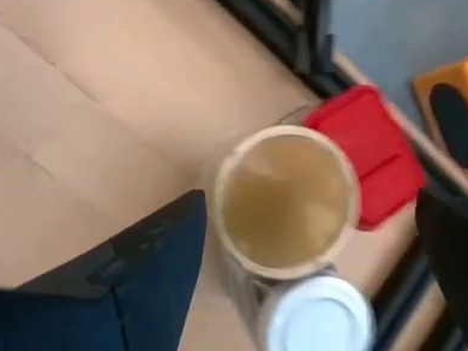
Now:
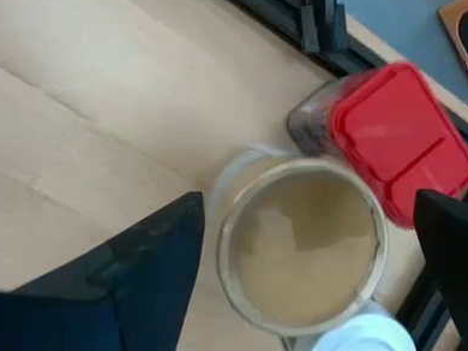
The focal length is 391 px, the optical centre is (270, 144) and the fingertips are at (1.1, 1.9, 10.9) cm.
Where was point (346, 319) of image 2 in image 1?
[309, 275]
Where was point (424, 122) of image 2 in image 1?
[384, 138]
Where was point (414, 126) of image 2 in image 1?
[376, 140]
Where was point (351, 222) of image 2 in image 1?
[326, 193]
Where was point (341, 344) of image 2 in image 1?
[304, 300]
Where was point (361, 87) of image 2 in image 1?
[336, 100]
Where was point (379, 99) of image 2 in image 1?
[350, 112]
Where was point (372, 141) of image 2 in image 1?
[343, 144]
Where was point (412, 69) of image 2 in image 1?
[378, 93]
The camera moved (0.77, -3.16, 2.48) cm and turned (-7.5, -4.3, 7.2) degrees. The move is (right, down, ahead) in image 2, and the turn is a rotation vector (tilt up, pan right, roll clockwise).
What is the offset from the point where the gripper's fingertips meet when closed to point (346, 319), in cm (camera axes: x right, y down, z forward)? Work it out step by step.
Same point in image 1: (309, 275)
Lens distortion: small
Without the rotation = (309, 275) rotated by (7.5, 4.3, -7.2) degrees = (350, 214)
Disparity in y = 214 - 319 = -105 px
Pixels from centre = 214 - 144 = 70 px
Depth = (focal length * move down - pixels from centre * move ahead) / disparity = (391 * (-3.16) - 70 * 2.48) / (-105) = (-1235.56 - 173.6) / (-105) = -1409.16 / (-105) = 13.4 cm
Right of the camera = (x - centre x) * depth / focal length = (346 - 270) * 13.4 / 391 = 2.6 cm
Down from the camera = (y - centre y) * depth / focal length = (319 - 144) * 13.4 / 391 = 6.0 cm
From the fingertips = (right, down, depth) - fingertips = (2.6, 6.0, 13.4) - (1.1, 1.9, 10.9) = (1.5, 4.1, 2.5) cm
Would the fingertips close on that exact spot? no
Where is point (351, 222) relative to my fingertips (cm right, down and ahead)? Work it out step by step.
Same point in image 1: (326, 193)
Lens distortion: small
Without the rotation = (326, 193) rotated by (7.5, 4.3, -7.2) degrees = (358, 133)
Disparity in y = 133 - 222 = -89 px
Pixels from centre = 133 - 144 = -11 px
Depth = (focal length * move down - pixels from centre * move ahead) / disparity = (391 * (-3.16) - (-11) * 2.48) / (-89) = (-1235.56 - (-27.28)) / (-89) = -1208.28 / (-89) = 13.6 cm
Right of the camera = (x - centre x) * depth / focal length = (351 - 270) * 13.6 / 391 = 2.8 cm
Down from the camera = (y - centre y) * depth / focal length = (222 - 144) * 13.6 / 391 = 2.7 cm
From the fingertips = (right, down, depth) - fingertips = (2.8, 2.7, 13.6) - (1.1, 1.9, 10.9) = (1.7, 0.8, 2.7) cm
Would the fingertips close on that exact spot? no
